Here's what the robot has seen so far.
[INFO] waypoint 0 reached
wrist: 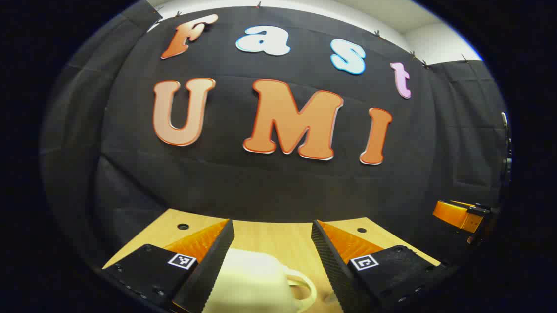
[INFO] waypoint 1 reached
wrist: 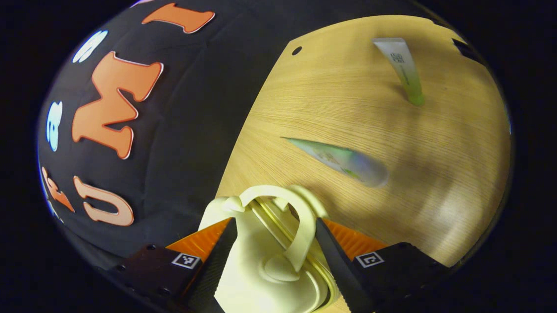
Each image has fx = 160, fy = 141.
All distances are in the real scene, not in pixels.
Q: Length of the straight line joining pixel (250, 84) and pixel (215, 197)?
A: approx. 61.5 centimeters
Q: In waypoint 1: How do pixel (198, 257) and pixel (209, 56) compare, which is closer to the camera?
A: pixel (198, 257)
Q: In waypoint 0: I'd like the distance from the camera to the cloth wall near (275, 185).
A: approx. 71.8 centimeters
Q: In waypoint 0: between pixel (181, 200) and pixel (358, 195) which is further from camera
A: pixel (358, 195)
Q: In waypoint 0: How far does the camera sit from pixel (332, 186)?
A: approx. 75.6 centimeters
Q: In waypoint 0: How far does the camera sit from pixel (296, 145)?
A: approx. 67.7 centimeters
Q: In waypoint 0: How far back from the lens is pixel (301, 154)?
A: approx. 68.2 centimeters
